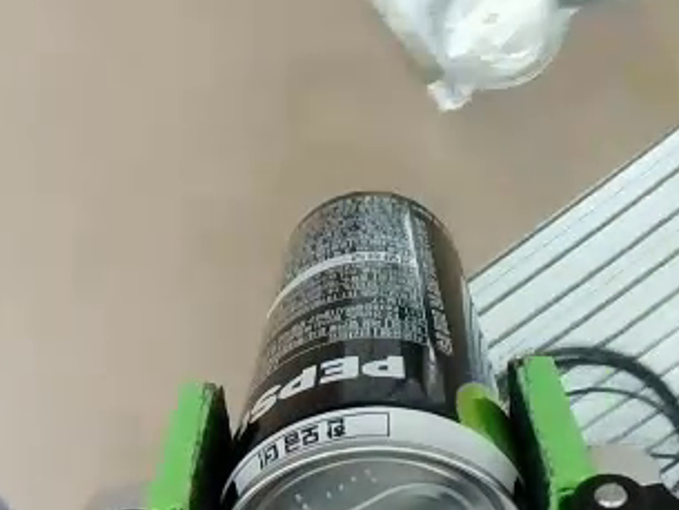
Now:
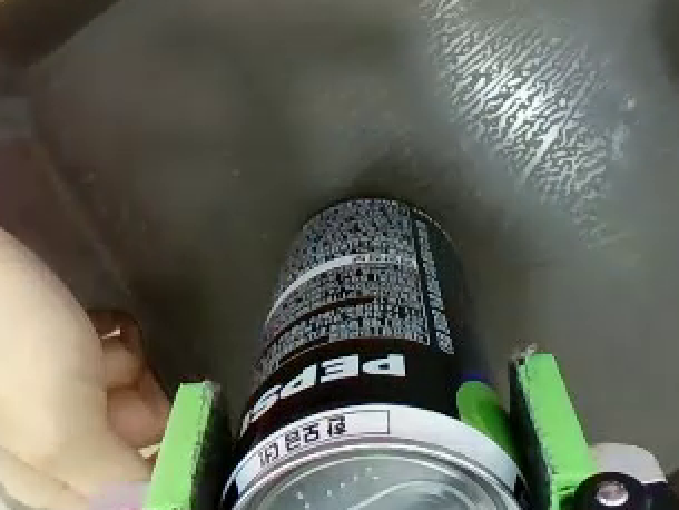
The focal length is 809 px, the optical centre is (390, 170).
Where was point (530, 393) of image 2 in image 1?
on the gripper
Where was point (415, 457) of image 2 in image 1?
moved
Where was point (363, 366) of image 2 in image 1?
on the gripper
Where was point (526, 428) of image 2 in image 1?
on the gripper
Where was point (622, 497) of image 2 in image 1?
on the gripper
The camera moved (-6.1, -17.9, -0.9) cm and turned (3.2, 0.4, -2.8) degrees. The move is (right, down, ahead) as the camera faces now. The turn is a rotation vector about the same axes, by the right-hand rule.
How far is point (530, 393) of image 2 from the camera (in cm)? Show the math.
In image 1: it moves with the camera, so can't triangulate
Depth ≈ 13.3 cm
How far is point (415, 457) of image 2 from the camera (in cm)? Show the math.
In image 1: it moved, so can't triangulate
Depth ≈ 11.4 cm
